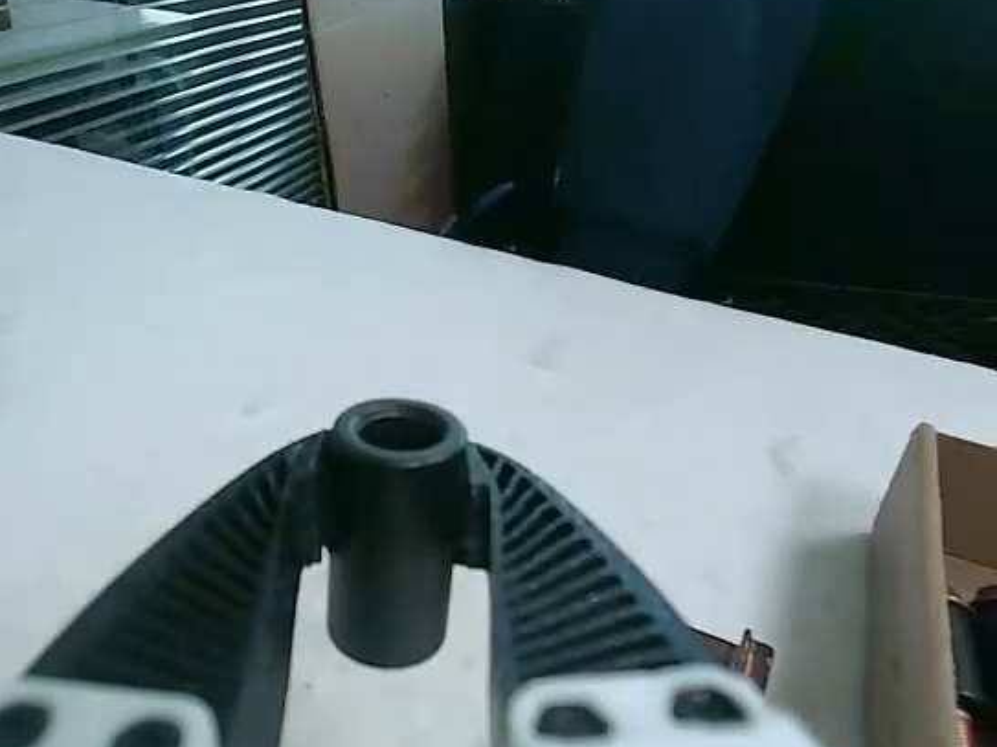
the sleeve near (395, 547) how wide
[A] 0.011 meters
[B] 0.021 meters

[B]

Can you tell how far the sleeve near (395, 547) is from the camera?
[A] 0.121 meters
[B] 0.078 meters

[A]

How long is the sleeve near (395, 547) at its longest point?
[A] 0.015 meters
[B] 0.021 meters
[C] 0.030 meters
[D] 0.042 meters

[D]

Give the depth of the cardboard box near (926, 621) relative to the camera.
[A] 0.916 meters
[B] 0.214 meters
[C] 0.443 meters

[B]

